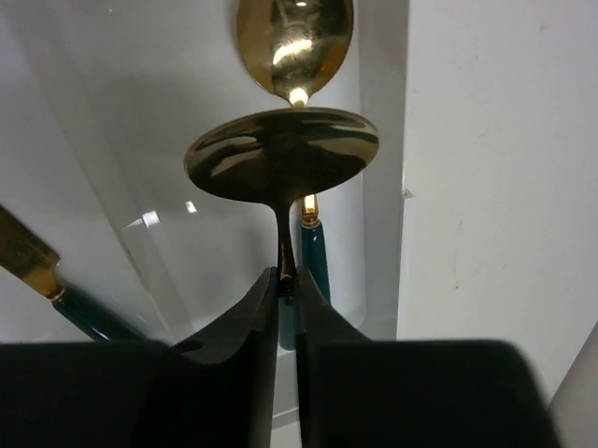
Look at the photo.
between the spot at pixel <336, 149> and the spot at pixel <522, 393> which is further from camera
the spot at pixel <336, 149>
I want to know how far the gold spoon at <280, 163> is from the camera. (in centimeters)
about 11.4 centimetres
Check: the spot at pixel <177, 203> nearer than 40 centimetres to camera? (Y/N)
Y
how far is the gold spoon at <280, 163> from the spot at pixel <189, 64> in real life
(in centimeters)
about 5.1 centimetres
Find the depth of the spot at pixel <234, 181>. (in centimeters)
about 11.7 centimetres
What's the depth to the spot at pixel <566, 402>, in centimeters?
about 43.7 centimetres
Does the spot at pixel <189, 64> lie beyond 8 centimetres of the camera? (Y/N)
Y
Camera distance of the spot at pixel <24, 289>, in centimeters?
about 15.5 centimetres
